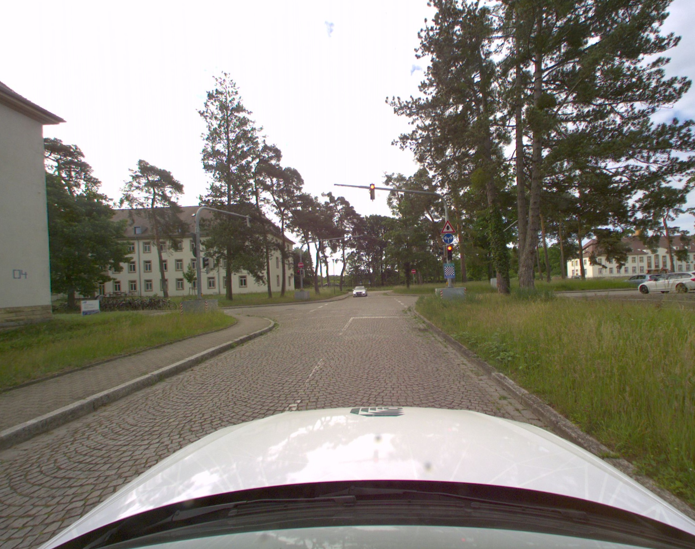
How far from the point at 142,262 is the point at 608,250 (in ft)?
244

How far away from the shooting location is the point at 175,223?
166ft

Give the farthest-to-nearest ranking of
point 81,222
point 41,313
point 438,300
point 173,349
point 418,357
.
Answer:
point 81,222 > point 41,313 > point 438,300 > point 173,349 > point 418,357

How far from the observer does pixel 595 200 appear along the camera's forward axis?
16.2 m

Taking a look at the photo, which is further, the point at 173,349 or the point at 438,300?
the point at 438,300

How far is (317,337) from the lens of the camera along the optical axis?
9.55m

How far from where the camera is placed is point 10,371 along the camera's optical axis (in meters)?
6.02

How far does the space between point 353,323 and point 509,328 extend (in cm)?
718

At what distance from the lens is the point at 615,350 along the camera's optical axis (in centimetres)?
350

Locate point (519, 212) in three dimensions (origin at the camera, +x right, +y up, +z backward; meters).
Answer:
(10.01, 3.53, -17.87)

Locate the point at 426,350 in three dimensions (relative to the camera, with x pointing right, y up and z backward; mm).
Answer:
(1845, -1749, -7206)

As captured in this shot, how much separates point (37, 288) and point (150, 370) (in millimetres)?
18830

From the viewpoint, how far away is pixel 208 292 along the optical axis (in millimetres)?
61142

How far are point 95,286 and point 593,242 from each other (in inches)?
2212

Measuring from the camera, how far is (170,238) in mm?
52637

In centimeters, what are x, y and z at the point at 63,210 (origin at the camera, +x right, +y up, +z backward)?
(-2706, 599, -3340)

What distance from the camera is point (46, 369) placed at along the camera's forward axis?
20.9ft

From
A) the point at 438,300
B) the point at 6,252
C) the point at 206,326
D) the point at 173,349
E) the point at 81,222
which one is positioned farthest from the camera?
the point at 81,222

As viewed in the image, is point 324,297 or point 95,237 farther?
point 324,297

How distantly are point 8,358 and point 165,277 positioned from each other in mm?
60116

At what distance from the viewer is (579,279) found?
1271 inches

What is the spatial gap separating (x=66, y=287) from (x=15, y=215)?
16033mm

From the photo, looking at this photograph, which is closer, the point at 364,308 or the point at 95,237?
the point at 364,308
